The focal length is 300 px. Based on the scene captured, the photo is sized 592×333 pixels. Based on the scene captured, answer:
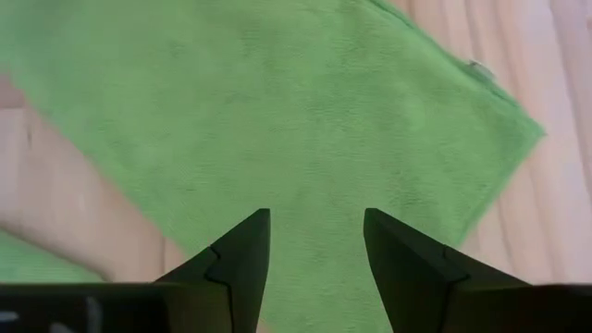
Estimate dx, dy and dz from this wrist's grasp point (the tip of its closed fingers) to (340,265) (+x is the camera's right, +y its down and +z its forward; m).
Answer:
(0.017, 0.038, 0.066)

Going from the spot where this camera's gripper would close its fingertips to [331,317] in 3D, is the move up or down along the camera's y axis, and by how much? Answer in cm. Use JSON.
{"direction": "down", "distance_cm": 6.6}

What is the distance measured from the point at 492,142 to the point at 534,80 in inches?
2.04

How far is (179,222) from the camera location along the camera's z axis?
18.0 cm

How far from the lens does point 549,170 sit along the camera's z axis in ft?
0.60

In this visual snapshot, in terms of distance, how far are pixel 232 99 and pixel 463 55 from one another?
0.15 metres

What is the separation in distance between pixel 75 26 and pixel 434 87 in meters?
0.24

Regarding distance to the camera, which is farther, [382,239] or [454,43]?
[454,43]

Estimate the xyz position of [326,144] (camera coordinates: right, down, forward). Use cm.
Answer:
(2.0, -1.5, 18.7)

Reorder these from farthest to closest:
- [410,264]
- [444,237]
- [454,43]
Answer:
[454,43] → [444,237] → [410,264]

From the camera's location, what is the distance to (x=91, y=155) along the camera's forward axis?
18.7cm

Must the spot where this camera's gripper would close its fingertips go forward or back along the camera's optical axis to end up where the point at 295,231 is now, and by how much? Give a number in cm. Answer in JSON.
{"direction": "forward", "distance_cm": 6.9}

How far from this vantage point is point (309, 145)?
0.19m

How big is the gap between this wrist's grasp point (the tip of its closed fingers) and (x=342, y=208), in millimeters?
73

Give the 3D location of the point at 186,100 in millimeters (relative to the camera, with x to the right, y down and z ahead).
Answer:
(-69, -44, 192)

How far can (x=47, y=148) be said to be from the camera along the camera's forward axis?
188 mm

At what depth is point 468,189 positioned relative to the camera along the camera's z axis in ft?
0.59

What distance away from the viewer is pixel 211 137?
188 millimetres

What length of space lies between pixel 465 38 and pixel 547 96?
6.3 cm

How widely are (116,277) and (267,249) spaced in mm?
130

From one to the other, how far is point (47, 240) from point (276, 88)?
6.55 inches

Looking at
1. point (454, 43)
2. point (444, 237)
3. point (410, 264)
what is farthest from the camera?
point (454, 43)

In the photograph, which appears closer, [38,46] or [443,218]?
[443,218]

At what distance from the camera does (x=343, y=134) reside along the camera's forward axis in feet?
0.61

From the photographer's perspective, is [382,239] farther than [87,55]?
No

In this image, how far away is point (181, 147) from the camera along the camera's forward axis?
7.37 inches

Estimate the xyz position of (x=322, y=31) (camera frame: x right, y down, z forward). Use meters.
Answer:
(0.019, -0.091, 0.199)
